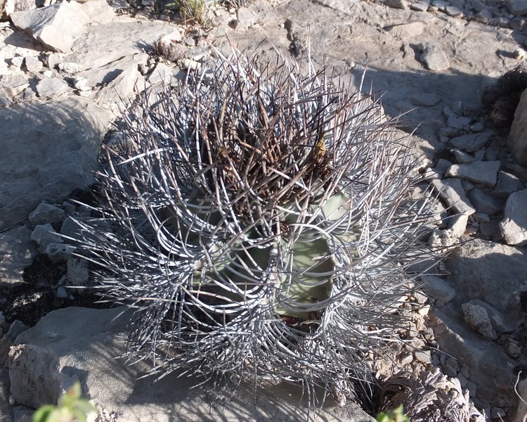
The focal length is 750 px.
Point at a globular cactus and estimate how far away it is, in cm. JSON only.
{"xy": [256, 226], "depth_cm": 52.1}
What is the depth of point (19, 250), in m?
0.759
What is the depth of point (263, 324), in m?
0.528
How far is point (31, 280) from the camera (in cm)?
73.7
